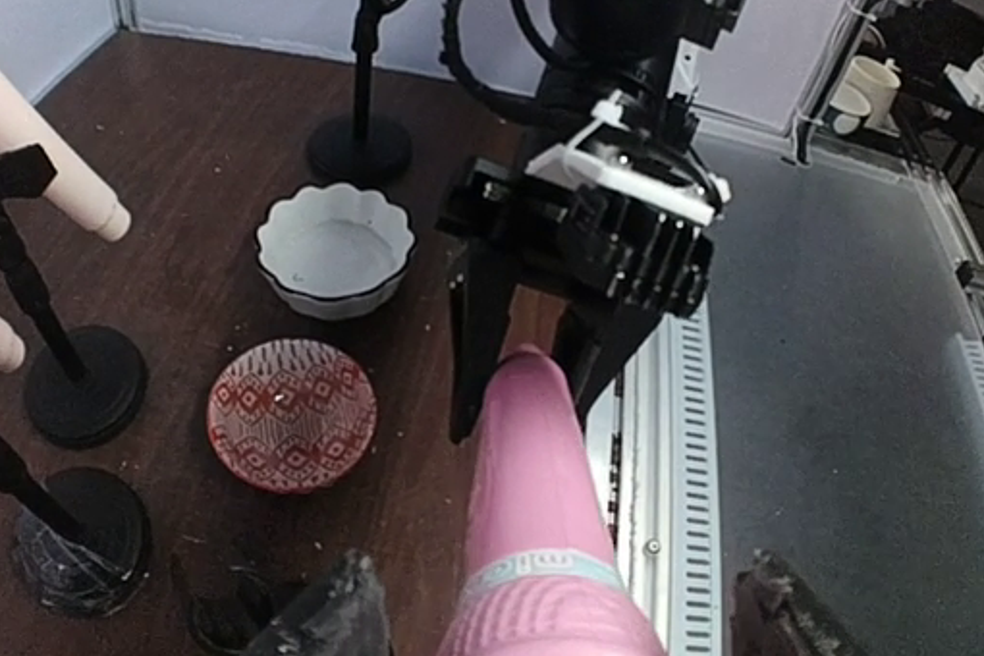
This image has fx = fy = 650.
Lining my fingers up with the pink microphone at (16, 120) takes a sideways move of 29.2 centimetres to the left.
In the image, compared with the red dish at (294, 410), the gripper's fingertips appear lower.
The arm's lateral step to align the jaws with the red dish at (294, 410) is 19.6 centimetres to the left.
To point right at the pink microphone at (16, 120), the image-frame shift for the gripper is up.
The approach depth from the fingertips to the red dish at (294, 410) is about 29.2 centimetres.
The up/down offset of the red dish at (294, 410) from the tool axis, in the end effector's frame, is 20.3 centimetres down.
